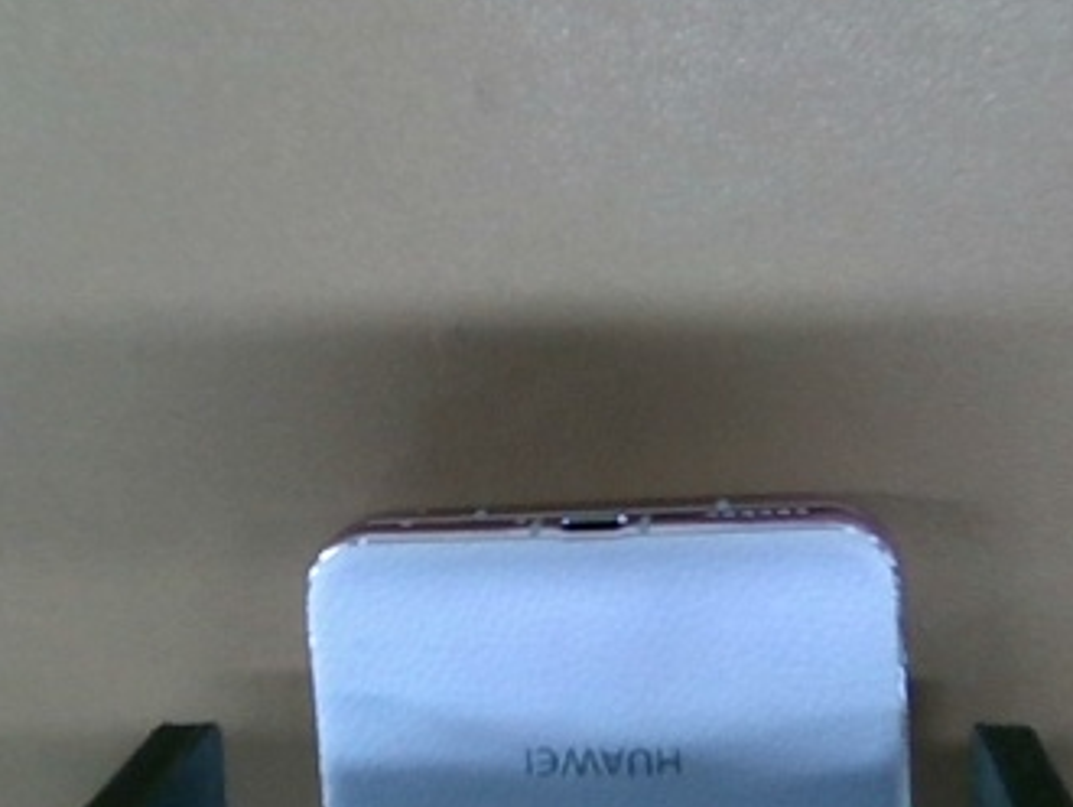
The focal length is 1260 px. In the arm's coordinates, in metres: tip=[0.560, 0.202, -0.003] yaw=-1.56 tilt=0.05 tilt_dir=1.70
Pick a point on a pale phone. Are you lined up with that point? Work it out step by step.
Pale phone: at (606, 782)
Going straight down, the gripper lands at: (597, 754)
Offset right in the image: about 0.002 m
Offset up in the image: about 0.001 m
Image right, in the arm's axes = (cos(yaw), sin(yaw)) = (cos(-1.56), sin(-1.56)) = (0.011, -1.000)
Image up, in the arm's axes = (-sin(yaw), cos(yaw)) = (1.000, 0.011)
Move = offset right * image right + offset up * image up = 0.002 * (0.011, -1.000) + 0.001 * (1.000, 0.011) = (0.001, -0.002) m
Target = tip + move = (0.560, 0.202) + (0.001, -0.002) = (0.561, 0.200) m
Length of the move = sqrt(0.001^2 + (-0.002)^2) = 0.002 m
Lined up (within 0.02 m)? 0.002 < 0.02, so yes
